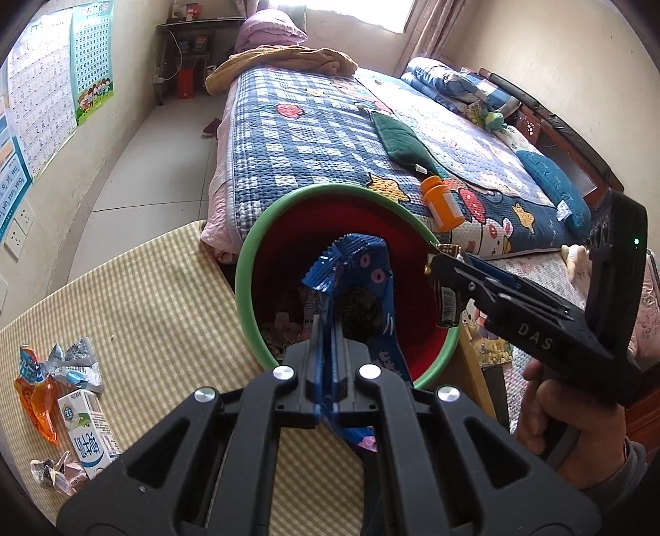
Does this frame include the red bin?
yes
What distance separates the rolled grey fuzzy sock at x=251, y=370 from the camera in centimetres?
not in view
Find the checked table and give the pixel.
x=144, y=296
Work out which of pixel x=140, y=158 and the blue snack wrapper at x=362, y=280 is closer to the camera.
the blue snack wrapper at x=362, y=280
what depth is pixel x=232, y=168 at
In centimetres, please.
approx. 39.3 cm
What's the length of the vector from pixel x=350, y=262 to pixel x=245, y=199 in centimetres?
approx. 27.3 cm
